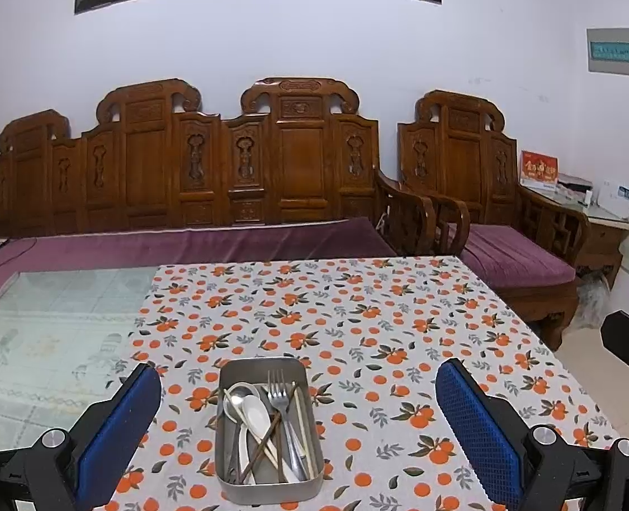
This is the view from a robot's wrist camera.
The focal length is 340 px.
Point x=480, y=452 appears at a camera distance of 7.6cm.
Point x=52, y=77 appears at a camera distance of 117.8cm.
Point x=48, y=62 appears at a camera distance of 113.9cm.
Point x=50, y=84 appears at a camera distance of 118.9cm.
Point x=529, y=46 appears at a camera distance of 139.1cm.
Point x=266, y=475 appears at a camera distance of 34.8cm.
